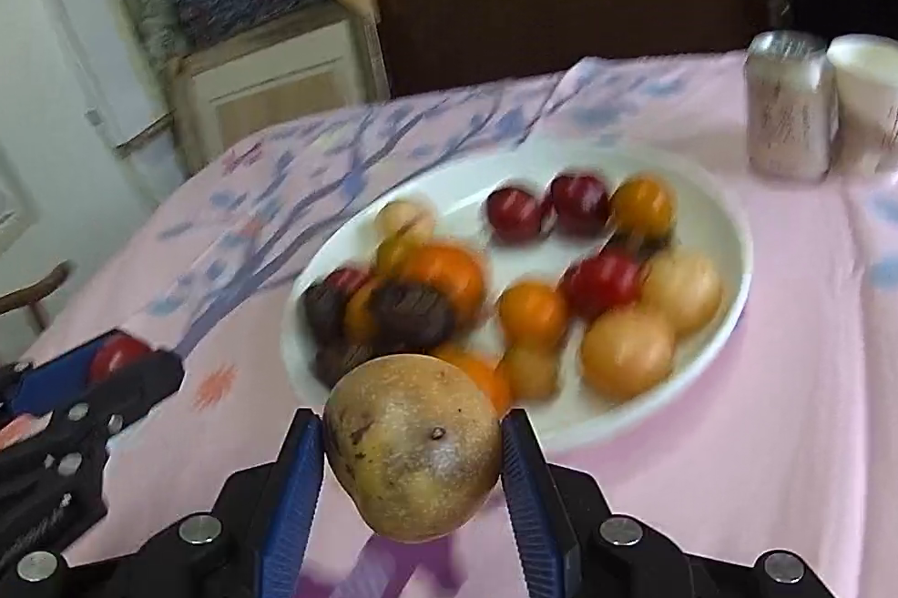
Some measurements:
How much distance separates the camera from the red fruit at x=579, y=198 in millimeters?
325 mm
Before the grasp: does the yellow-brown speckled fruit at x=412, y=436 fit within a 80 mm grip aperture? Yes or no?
yes
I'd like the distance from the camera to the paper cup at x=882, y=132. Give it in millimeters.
259 mm
